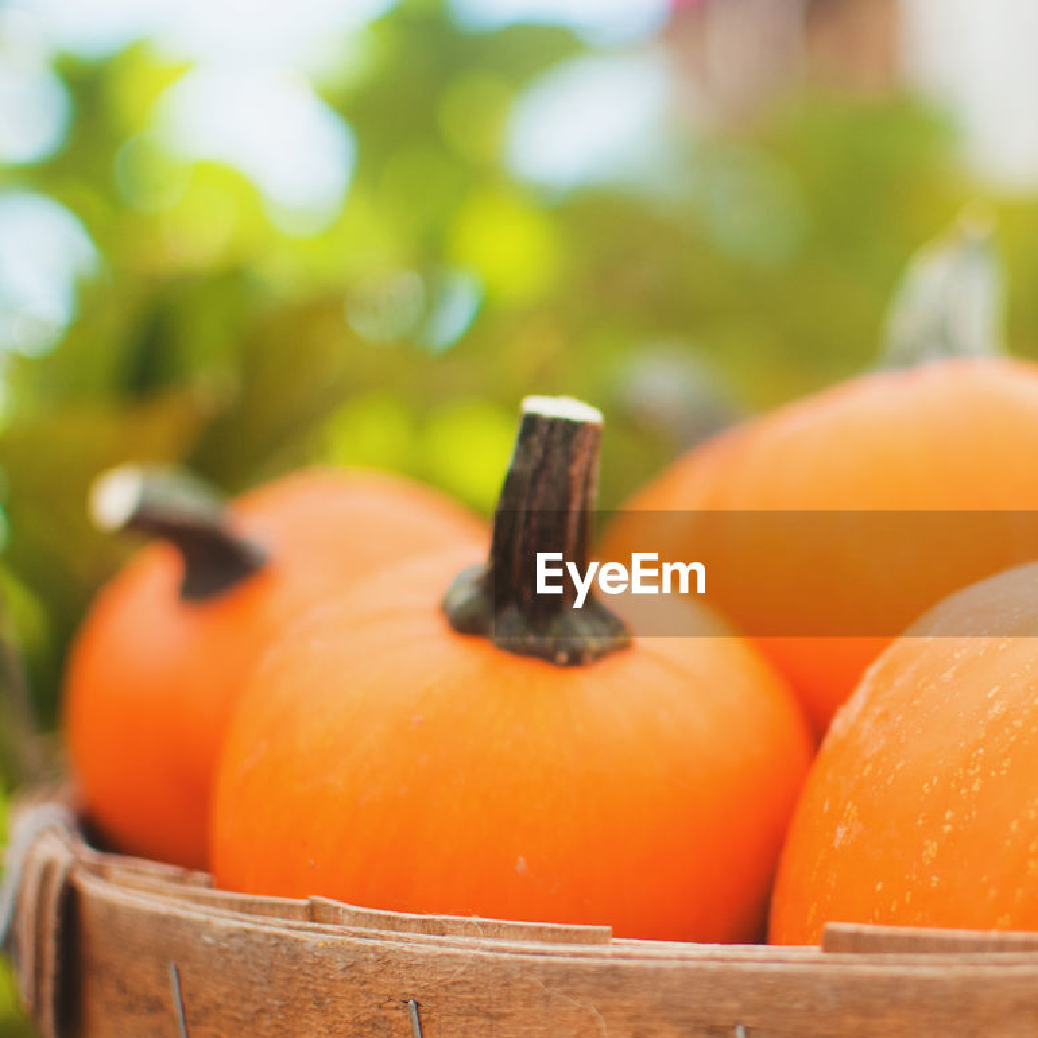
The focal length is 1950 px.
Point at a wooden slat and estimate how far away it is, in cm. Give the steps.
Location: (453, 924)
Opposite edges: (312, 913), (609, 937)
Size in pixels = √((609 − 312)² + (937 − 913)²) = 298 px
Actual size ≈ 4.7 cm
Depth = focal length × actual size ÷ size in pixels = 1950 × 4.7 ÷ 298 = 30.8 cm
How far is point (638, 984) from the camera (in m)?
0.288
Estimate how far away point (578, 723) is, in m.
0.358
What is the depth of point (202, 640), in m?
0.456
